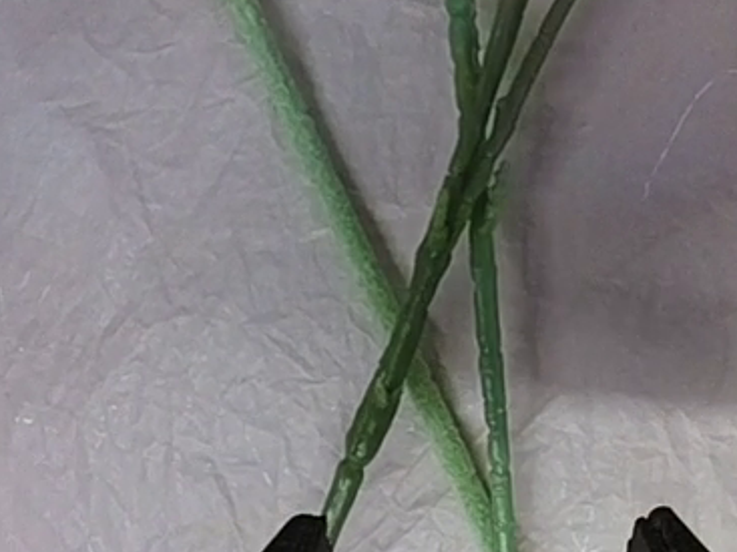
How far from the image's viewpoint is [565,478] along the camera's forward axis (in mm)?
146

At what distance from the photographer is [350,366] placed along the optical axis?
15.8cm

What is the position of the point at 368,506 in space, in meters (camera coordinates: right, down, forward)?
(-0.001, 0.056, 0.161)

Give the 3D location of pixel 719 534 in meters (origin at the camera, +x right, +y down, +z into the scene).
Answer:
(0.078, 0.062, 0.136)

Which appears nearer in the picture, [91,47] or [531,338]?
[531,338]

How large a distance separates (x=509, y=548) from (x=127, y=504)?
0.350 feet

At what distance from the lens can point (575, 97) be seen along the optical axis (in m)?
0.136

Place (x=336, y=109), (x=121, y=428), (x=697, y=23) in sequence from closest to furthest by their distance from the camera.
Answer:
(x=697, y=23) < (x=336, y=109) < (x=121, y=428)

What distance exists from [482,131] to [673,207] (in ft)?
0.147

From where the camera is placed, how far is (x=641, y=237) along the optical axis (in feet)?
0.444

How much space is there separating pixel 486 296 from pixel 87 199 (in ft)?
0.362

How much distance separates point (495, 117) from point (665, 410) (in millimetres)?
73

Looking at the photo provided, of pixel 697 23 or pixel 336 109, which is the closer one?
pixel 697 23

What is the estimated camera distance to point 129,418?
0.588 feet

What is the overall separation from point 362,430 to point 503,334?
3.7cm

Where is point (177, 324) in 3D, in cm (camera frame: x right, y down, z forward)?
(-4.9, 1.3, 17.1)

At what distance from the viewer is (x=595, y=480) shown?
14.4 centimetres

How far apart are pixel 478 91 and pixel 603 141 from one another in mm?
30

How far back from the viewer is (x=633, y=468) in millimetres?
141

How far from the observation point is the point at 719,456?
0.135 m

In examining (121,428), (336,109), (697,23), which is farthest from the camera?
(121,428)

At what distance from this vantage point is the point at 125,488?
183 mm

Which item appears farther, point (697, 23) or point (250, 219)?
point (250, 219)
